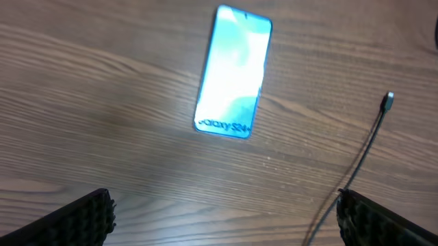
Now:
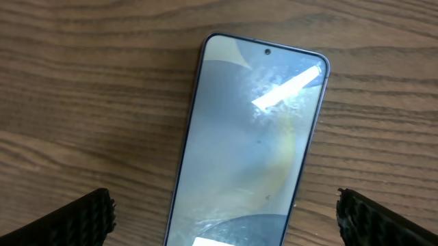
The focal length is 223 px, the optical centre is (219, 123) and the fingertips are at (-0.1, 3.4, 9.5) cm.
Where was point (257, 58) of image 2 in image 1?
[242, 19]
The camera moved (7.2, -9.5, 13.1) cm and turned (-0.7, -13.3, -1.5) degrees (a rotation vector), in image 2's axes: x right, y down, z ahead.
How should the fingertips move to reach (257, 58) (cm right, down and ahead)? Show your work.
In image 1: (242, 19)
Lens distortion: small
Without the rotation = (242, 19) rotated by (0.7, 13.3, 1.5) degrees = (300, 11)
Disparity in y = 11 − 58 = -47 px
Pixels from centre = 11 − 123 = -112 px
Depth = (focal length × move down − pixels from centre × move ahead) ÷ disparity = (223 × (-9.5) − (-112) × 13.1) ÷ (-47) = (-2118.5 − (-1467.2)) ÷ (-47) = -651.3 ÷ (-47) = 13.9 cm
Right of the camera = (x − centre x) × depth ÷ focal length = (257 − 219) × 13.9 ÷ 223 = 2.4 cm
Down from the camera = (y − centre y) × depth ÷ focal length = (58 − 123) × 13.9 ÷ 223 = -4.1 cm
Offset = (right, down, depth) − fingertips = (2.4, -4.1, 13.9) − (-0.1, 3.4, 9.5) = (2.5, -7.5, 4.4) cm
Between the fingers? no
